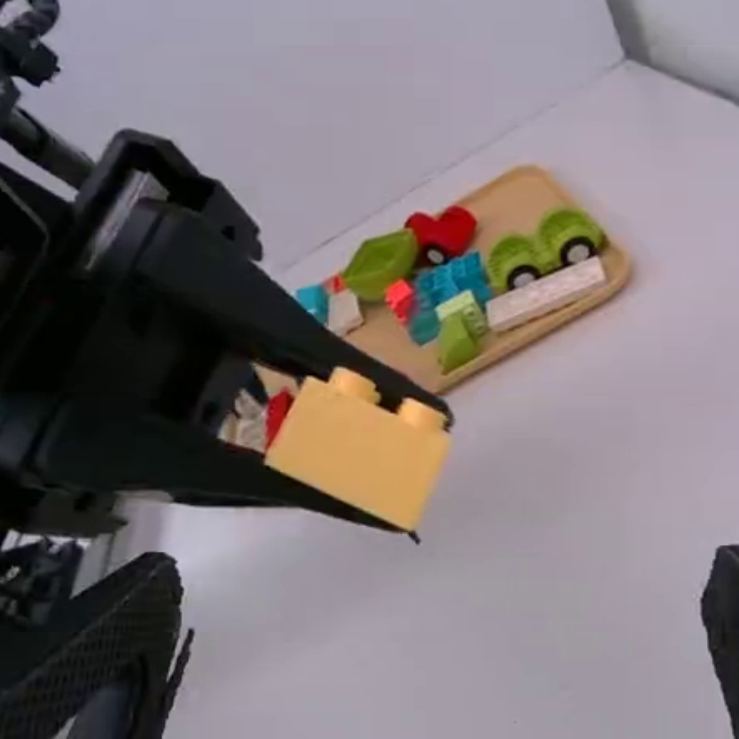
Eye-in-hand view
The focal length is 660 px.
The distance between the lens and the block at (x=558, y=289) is 507 mm.
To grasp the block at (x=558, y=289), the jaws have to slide right.
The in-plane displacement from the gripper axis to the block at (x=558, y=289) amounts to 87 mm right and 109 mm down.
